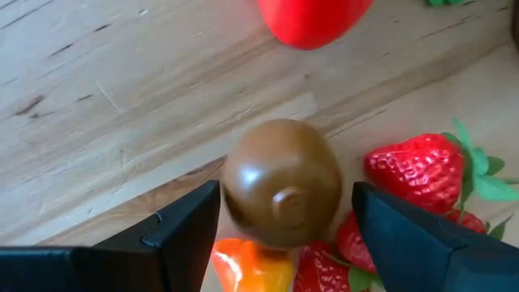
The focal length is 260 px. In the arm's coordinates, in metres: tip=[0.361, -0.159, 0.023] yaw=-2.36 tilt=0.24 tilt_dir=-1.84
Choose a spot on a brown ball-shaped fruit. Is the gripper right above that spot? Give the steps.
Brown ball-shaped fruit: pixel (281, 182)
Going straight down, the gripper lands at: (285, 194)
Gap right in the picture ≈ -0.007 m
Gap up in the picture ≈ 0.013 m
Picture right, in the arm's axes = (cos(yaw), sin(yaw)) = (cos(-2.36), sin(-2.36)) = (-0.710, -0.704)
Picture up, in the arm's axes = (-sin(yaw), cos(yaw)) = (0.704, -0.710)
Move = gap right × picture right + gap up × picture up = -0.007 × (-0.710, -0.704) + 0.013 × (0.704, -0.710) = (0.014, -0.004) m
Goal = tip + move = (0.361, -0.159) + (0.014, -0.004) = (0.375, -0.163) m
Distance to move = √(0.014² + (-0.004)²) = 0.015 m
Lined up (within 0.02 m)? 0.015 < 0.02, so yes
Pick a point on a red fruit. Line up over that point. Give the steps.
Red fruit: pixel (413, 169)
Going straight down, the gripper lands at: (285, 194)
Gap right in the picture ≈ 0.044 m
Gap up in the picture ≈ 0.014 m
Picture right, in the arm's axes = (cos(yaw), sin(yaw)) = (cos(-2.36), sin(-2.36)) = (-0.710, -0.704)
Picture up, in the arm's axes = (-sin(yaw), cos(yaw)) = (0.704, -0.710)
Move = gap right × picture right + gap up × picture up = 0.044 × (-0.710, -0.704) + 0.014 × (0.704, -0.710) = (-0.021, -0.041) m
Goal = tip + move = (0.361, -0.159) + (-0.021, -0.041) = (0.340, -0.200) m
Distance to move = √((-0.021)² + (-0.041)²) = 0.046 m
Lined up before the move (within 0.02 m)? 0.046 ≥ 0.02, so no
